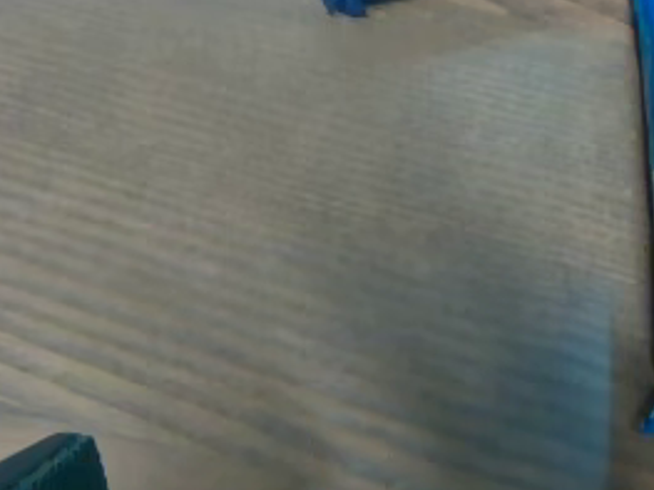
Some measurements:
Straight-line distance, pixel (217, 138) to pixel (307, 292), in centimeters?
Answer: 6.3 centimeters
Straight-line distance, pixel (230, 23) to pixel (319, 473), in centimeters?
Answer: 16.3 centimeters
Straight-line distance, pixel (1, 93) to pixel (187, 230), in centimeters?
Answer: 8.3 centimeters
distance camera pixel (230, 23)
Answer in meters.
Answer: 0.291 meters
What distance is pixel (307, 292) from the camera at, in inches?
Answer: 9.2 inches
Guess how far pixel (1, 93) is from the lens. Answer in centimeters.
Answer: 27.6 centimeters
